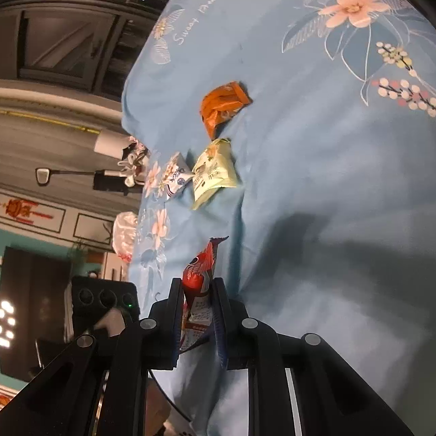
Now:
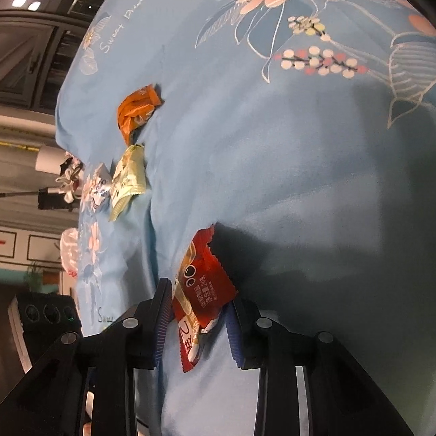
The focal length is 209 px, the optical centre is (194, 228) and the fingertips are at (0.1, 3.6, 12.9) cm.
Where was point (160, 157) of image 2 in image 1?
[255, 155]
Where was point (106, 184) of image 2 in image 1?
[184, 173]
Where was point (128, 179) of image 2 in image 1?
[217, 171]
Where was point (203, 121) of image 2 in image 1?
[301, 128]
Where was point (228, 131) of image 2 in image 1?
[329, 143]
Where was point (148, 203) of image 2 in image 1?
[240, 198]
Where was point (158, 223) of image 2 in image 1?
[249, 219]
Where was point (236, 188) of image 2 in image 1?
[336, 198]
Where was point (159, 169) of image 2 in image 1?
[254, 167]
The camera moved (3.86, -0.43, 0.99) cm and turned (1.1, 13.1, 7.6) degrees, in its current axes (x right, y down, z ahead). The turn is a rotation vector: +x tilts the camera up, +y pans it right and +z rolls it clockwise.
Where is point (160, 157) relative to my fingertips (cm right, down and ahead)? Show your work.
Same point in image 1: (255, 155)
Lens distortion: too large to triangulate
Depth ≈ 20.7 cm
Right of the camera ≈ -3.6 cm
Down from the camera ≈ -7.4 cm
From the fingertips = (right, down, depth) - fingertips = (-3.6, -7.4, 20.7) - (0.1, 3.6, 12.9) = (-3.7, -11.0, 7.8) cm
Would the fingertips close on that exact spot? no
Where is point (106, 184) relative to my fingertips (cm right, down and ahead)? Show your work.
Same point in image 1: (184, 173)
Lens distortion: too large to triangulate
Depth ≈ 30.9 cm
Right of the camera ≈ -14.3 cm
Down from the camera ≈ -7.1 cm
From the fingertips = (right, down, depth) - fingertips = (-14.3, -7.1, 30.9) - (0.1, 3.6, 12.9) = (-14.4, -10.7, 18.0) cm
Would the fingertips close on that exact spot? no
